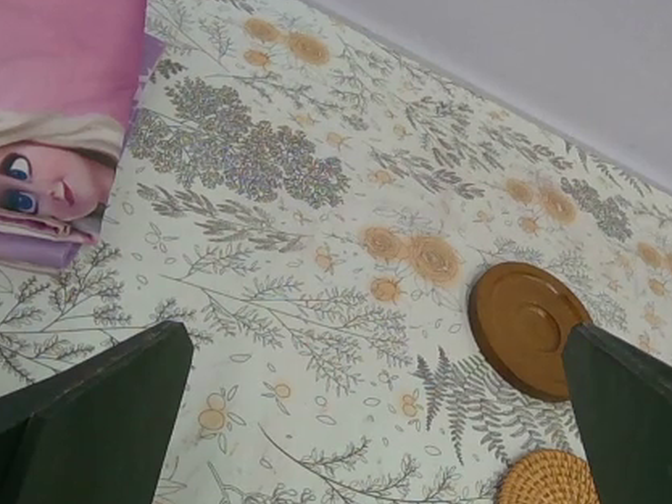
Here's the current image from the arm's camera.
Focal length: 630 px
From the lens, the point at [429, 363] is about 39.3 centimeters away.
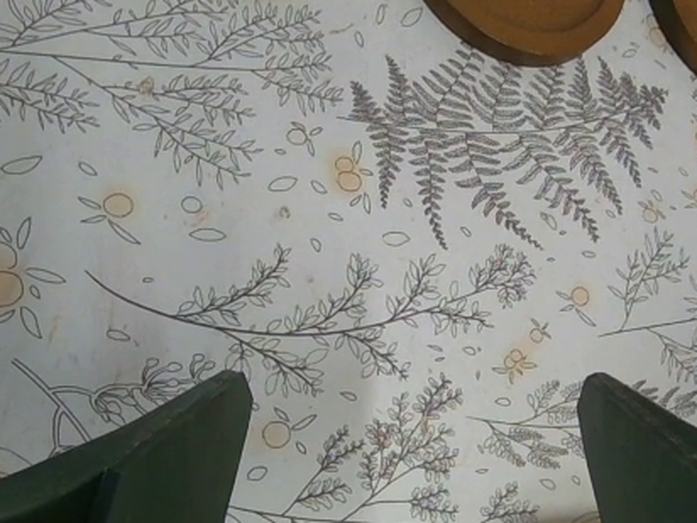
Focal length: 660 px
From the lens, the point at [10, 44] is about 22.2 centimeters away.
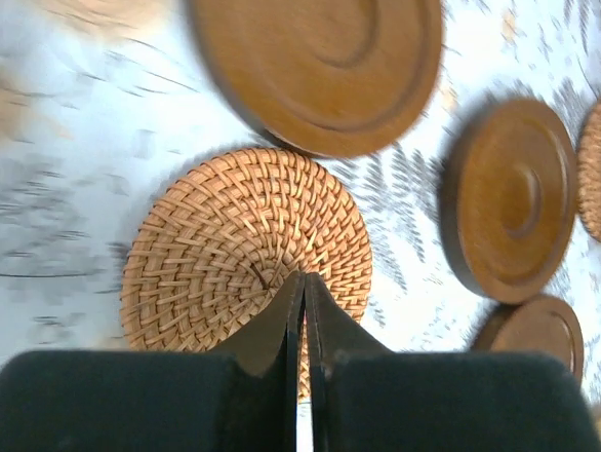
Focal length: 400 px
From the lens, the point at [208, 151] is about 13.9 centimeters away.
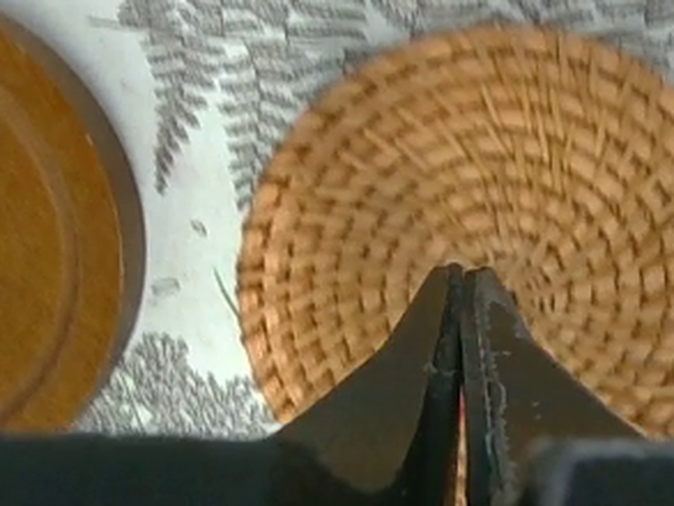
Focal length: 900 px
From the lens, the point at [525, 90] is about 17.2 centimeters away.
